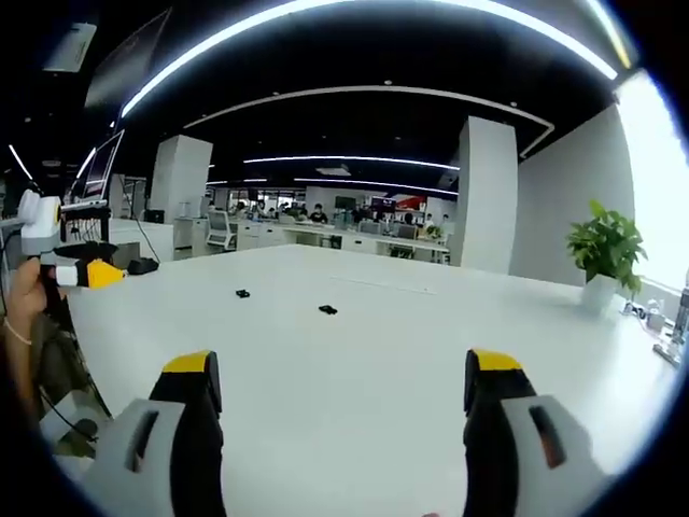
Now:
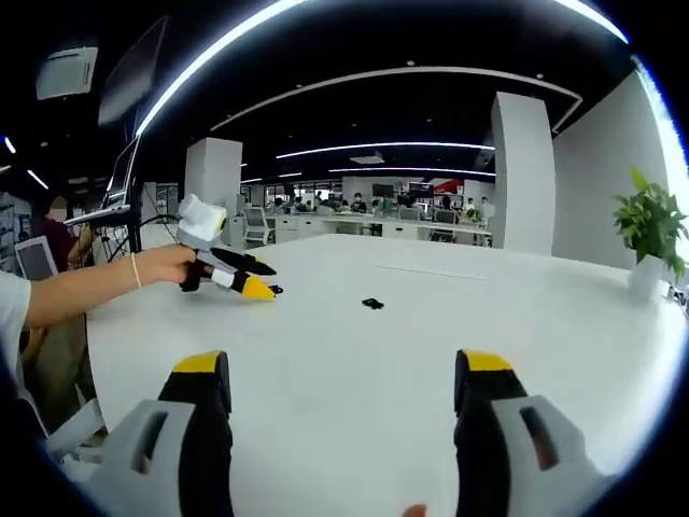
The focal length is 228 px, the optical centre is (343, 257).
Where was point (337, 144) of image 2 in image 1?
[305, 154]
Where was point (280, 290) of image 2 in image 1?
[247, 294]
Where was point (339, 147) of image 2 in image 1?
[307, 156]
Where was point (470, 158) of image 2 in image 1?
[435, 177]
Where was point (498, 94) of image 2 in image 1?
[470, 118]
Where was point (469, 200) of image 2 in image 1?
[428, 216]
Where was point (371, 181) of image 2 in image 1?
[335, 193]
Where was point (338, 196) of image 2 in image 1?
[301, 205]
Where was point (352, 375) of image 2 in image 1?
[310, 364]
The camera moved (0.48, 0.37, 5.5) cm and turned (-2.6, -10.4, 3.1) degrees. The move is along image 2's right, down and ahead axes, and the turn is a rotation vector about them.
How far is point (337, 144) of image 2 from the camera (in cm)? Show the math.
In image 1: (305, 154)
Lens distortion: too large to triangulate
Estimated depth ~ 470.0 cm
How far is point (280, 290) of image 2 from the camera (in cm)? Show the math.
In image 1: (247, 294)
Lens distortion: too large to triangulate
Estimated depth ~ 37.4 cm
